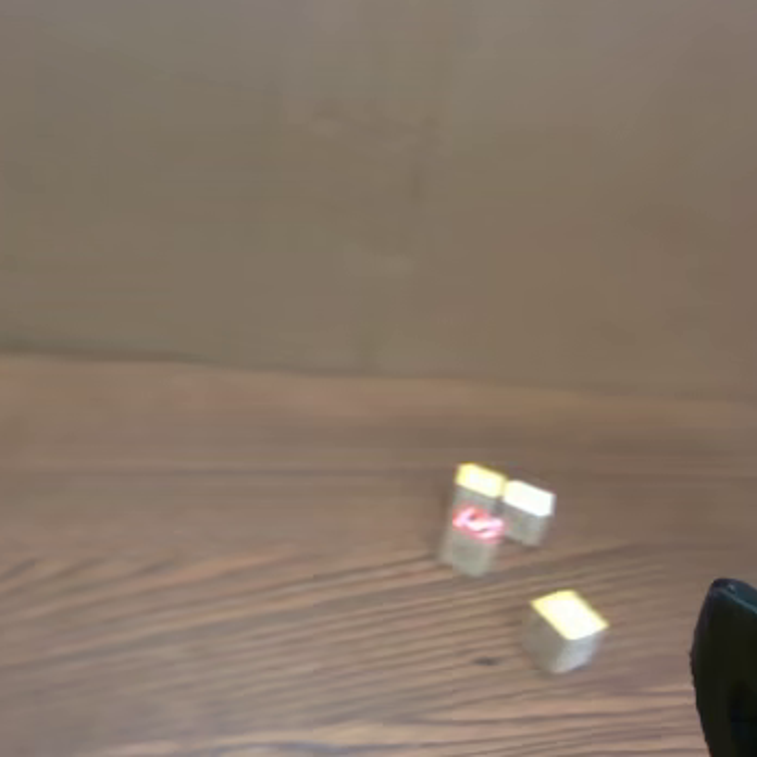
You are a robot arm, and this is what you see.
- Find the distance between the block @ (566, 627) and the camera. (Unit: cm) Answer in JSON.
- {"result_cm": 39.1}
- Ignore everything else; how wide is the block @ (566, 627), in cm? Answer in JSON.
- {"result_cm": 4.5}
